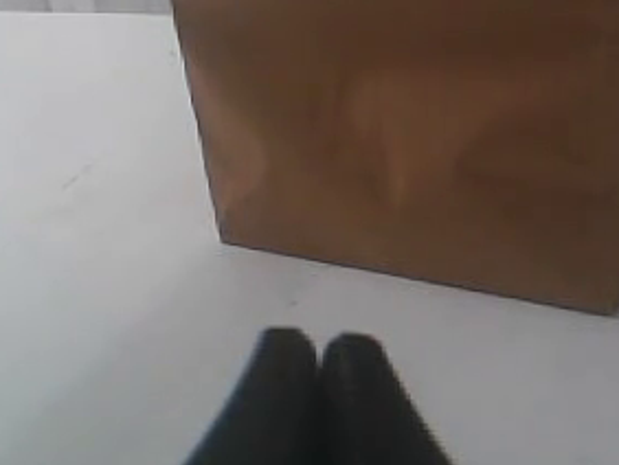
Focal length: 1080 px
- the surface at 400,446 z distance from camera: 9.4cm
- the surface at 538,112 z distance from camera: 44.3cm
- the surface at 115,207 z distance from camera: 64.5cm
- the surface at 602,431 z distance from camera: 41.3cm
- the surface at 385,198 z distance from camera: 50.1cm
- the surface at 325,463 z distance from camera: 9.6cm
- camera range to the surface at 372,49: 46.3cm
